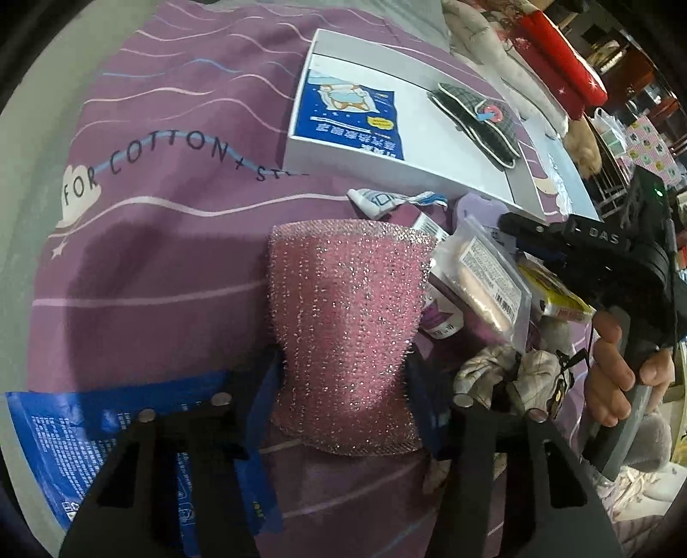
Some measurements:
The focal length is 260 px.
Query: Is the spot at pixel x=337, y=315 less than 20 centimetres out from the lens?
(1) No (2) Yes
Result: (2) Yes
Query: Please report the distance between the lens and the purple bedsheet @ x=171, y=257.
(1) 10.9 centimetres (2) 6.2 centimetres
Result: (1) 10.9 centimetres
Query: If I'm looking through this camera, how far away is the barcode label @ x=485, y=279?
(1) 12.9 centimetres (2) 5.9 centimetres
Result: (1) 12.9 centimetres
Query: Along the viewing direction, how far away is the blue printed packet @ x=348, y=120?
(1) 10.0 centimetres (2) 20.0 centimetres (3) 2.5 centimetres (4) 5.0 centimetres
Result: (2) 20.0 centimetres
Query: Straight-line distance, the purple bedsheet @ x=171, y=257 to the shallow white tray @ x=472, y=163?
(1) 14.5 centimetres (2) 60.9 centimetres (3) 29.7 centimetres
Result: (3) 29.7 centimetres
Query: Is the gap between the camera and the spot at pixel x=375, y=249 smaller than 5 centimetres?
(1) Yes (2) No
Result: (2) No
Query: Okay, the glittery pink scouring sponge @ x=348, y=326 versus the shallow white tray @ x=472, y=163: which one's closer to the camera?
(1) the shallow white tray (2) the glittery pink scouring sponge
Result: (2) the glittery pink scouring sponge
